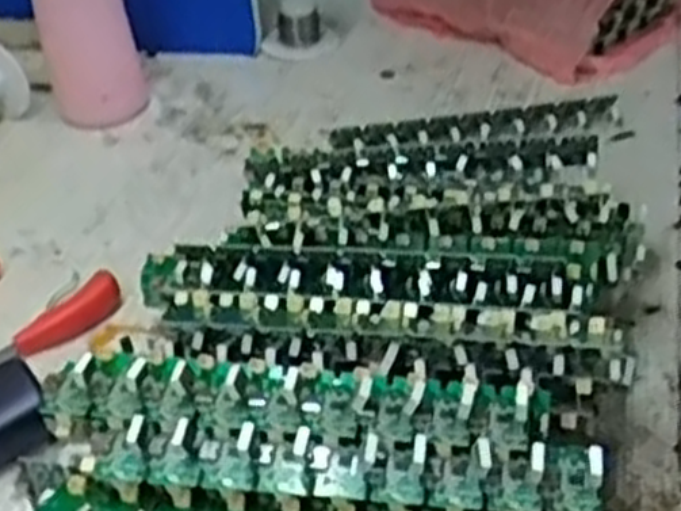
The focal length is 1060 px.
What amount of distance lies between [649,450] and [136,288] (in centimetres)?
29.6

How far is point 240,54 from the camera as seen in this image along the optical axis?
81.7cm

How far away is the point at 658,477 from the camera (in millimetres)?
466

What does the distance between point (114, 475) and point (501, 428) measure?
152 mm

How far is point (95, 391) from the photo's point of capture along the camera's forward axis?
43.6 centimetres

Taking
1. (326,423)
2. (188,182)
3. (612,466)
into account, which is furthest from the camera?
(188,182)

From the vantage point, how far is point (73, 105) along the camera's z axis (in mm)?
759

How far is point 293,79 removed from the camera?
2.581 ft

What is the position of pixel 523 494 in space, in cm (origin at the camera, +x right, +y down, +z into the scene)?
(6.8, 8.8, 38.4)

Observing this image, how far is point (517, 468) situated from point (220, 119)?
0.43m

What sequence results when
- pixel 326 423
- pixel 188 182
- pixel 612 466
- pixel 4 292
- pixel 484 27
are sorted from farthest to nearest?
pixel 484 27
pixel 188 182
pixel 4 292
pixel 612 466
pixel 326 423

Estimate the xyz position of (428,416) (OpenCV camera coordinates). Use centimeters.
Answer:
(3.4, 6.2, 40.2)

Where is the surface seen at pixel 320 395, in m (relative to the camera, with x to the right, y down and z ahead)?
(-0.008, 0.056, 0.420)

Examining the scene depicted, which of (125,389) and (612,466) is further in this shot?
(612,466)

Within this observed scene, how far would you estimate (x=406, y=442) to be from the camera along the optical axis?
1.307ft

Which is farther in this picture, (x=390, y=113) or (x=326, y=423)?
(x=390, y=113)

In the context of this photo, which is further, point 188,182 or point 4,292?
point 188,182

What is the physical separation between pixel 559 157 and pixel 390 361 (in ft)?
0.59

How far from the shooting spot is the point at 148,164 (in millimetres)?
717

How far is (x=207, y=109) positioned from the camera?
771 mm

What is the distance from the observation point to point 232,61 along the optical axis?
32.05 inches

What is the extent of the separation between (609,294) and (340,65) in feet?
1.09

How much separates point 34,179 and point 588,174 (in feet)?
1.22
